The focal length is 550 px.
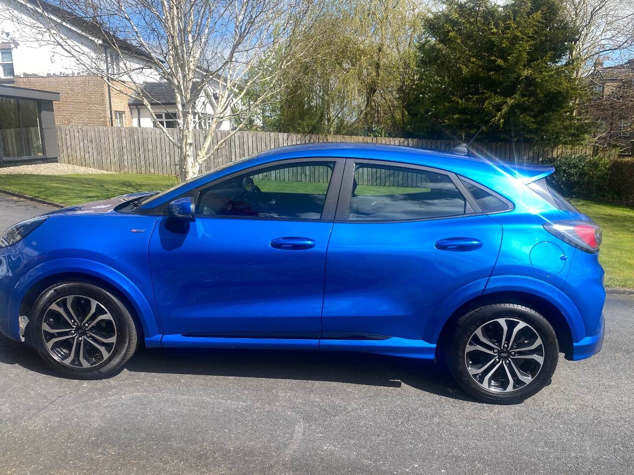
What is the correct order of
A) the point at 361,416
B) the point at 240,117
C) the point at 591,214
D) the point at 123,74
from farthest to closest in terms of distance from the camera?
the point at 240,117 → the point at 591,214 → the point at 123,74 → the point at 361,416

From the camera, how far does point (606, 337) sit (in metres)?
5.45

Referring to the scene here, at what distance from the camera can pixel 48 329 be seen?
13.3 feet

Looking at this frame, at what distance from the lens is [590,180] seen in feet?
62.5

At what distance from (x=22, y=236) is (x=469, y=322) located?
3.31 meters

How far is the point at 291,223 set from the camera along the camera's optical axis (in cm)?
390

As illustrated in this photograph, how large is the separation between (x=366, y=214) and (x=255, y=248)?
2.70 ft

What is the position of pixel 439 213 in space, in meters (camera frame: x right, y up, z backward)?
(0.87, 0.17, -3.92)

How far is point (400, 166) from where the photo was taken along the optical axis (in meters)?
4.07

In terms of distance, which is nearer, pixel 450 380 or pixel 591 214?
pixel 450 380

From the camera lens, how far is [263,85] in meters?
17.8

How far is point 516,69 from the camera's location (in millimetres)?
18126

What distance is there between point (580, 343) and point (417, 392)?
1.21m

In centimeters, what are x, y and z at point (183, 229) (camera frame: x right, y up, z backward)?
(-95, 6, -393)

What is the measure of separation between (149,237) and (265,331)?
3.46 feet

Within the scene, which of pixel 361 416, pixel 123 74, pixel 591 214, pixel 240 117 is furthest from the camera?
pixel 240 117

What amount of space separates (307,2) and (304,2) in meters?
0.07

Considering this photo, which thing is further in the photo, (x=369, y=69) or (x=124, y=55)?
(x=369, y=69)

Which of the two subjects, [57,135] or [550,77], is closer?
[550,77]

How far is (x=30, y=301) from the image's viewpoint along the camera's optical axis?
409 centimetres

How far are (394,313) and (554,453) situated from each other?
131 cm

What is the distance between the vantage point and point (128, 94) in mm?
11436

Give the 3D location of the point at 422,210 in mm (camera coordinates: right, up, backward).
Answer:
(756, 196, -3961)
